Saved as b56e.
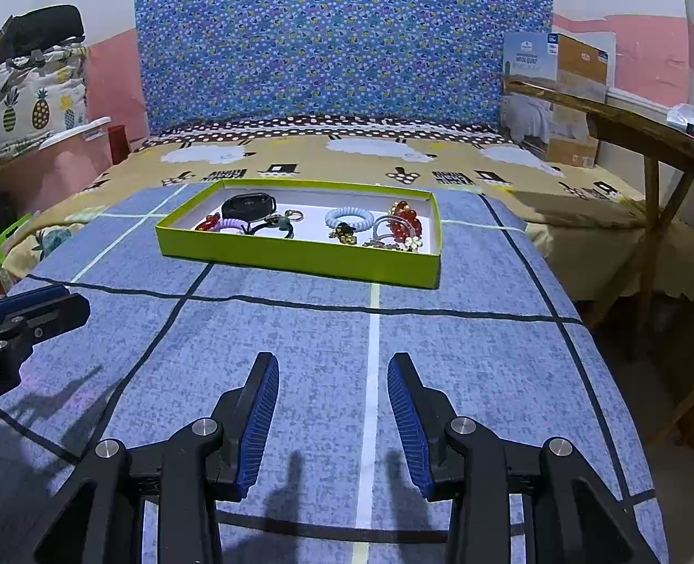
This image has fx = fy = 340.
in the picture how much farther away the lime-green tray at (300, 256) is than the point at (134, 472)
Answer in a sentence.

From the viewpoint, the lime-green tray at (300, 256) is farther than the point at (134, 472) by approximately 22.0 cm.

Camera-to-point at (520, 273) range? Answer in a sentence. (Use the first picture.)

The depth of the point at (520, 273) is 29.6 cm.

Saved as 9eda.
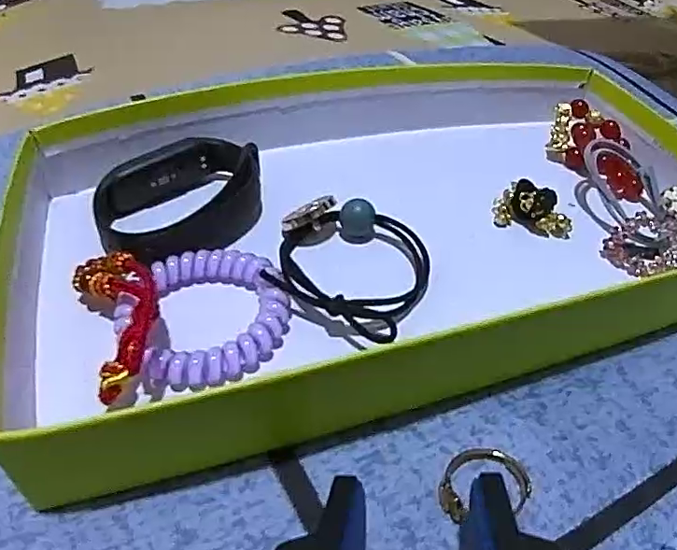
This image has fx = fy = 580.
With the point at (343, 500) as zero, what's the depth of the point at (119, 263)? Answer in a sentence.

With the point at (343, 500) set to zero depth, the point at (119, 263) sits at 6.4 cm.

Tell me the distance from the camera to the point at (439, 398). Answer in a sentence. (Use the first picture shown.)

The point at (439, 398) appears at a camera distance of 9.1 cm.

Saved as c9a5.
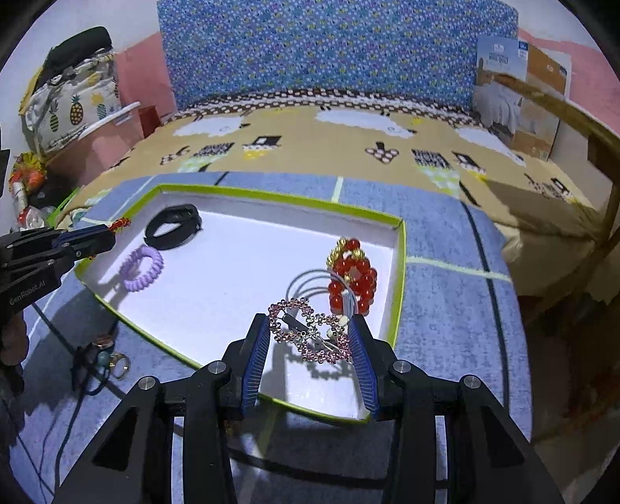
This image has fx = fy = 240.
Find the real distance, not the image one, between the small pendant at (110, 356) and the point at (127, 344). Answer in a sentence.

The 3D distance between the small pendant at (110, 356) and the point at (127, 344) comes to 2.0 cm.

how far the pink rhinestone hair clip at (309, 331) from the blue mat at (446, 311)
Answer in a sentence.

Measured point to point, the pink rhinestone hair clip at (309, 331) and the blue mat at (446, 311) are 10.8 cm apart.

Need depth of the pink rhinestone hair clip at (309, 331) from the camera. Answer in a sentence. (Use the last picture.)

The camera is separated from the pink rhinestone hair clip at (309, 331) by 11.9 cm.

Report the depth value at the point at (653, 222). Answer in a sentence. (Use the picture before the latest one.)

From where the picture was taken, the point at (653, 222) is about 20.2 cm away.

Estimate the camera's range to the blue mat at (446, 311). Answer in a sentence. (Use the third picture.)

Relative to the camera, the blue mat at (446, 311) sits at a depth of 15.5 cm.

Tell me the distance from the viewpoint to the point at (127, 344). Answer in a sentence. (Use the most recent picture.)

The camera is separated from the point at (127, 344) by 13.9 cm.

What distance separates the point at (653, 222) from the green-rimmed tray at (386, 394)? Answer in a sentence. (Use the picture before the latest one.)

In the real scene, the point at (653, 222) and the green-rimmed tray at (386, 394) are separated by 13.9 cm, point to point.

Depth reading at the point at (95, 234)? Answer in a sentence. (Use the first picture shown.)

Along the camera's viewing axis, the point at (95, 234) is 35.2 cm out.

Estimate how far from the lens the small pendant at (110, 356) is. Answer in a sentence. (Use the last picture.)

The camera sees the small pendant at (110, 356) at a depth of 12.8 cm.

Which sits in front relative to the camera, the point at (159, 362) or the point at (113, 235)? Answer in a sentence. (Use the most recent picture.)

Checking the point at (159, 362) against the point at (113, 235), the one with less depth is the point at (159, 362).

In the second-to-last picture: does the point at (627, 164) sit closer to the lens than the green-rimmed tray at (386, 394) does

no

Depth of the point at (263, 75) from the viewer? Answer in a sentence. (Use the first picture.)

The distance from the camera to the point at (263, 75) is 120.8 cm.

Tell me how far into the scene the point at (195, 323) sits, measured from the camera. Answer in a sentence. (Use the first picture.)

In camera coordinates, the point at (195, 323) has a depth of 23.0 cm.

